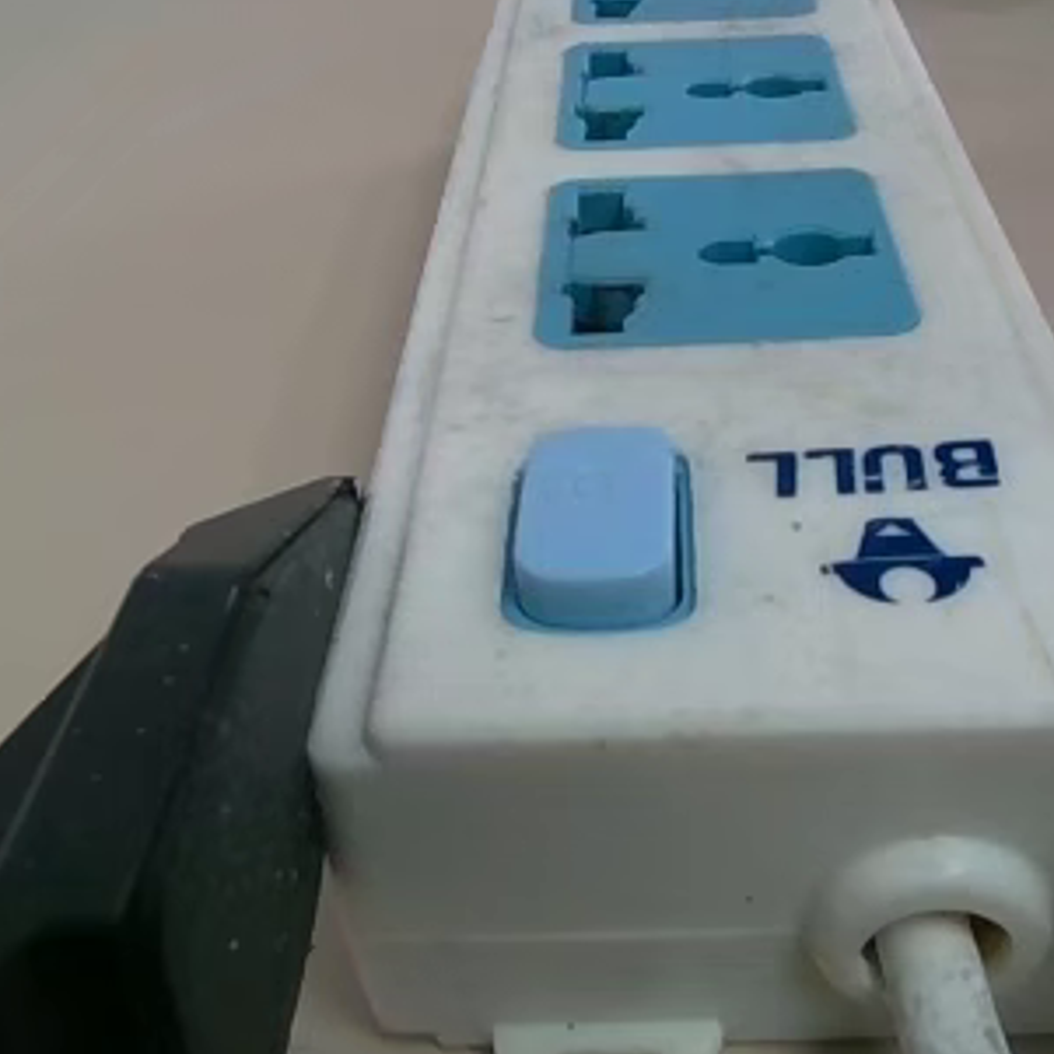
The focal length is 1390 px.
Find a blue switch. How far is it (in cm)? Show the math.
Pixel: (600, 509)
Edges: (512, 528), (688, 528)
Span in pixels = 688 - 512 = 176 px
True span ~ 1.2 cm
Distance = focal length * true span / span in pixels = 1390 * 1.2 / 176 = 9.5 cm
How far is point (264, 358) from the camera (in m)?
0.191
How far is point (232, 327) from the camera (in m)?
0.199
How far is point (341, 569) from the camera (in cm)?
9.6
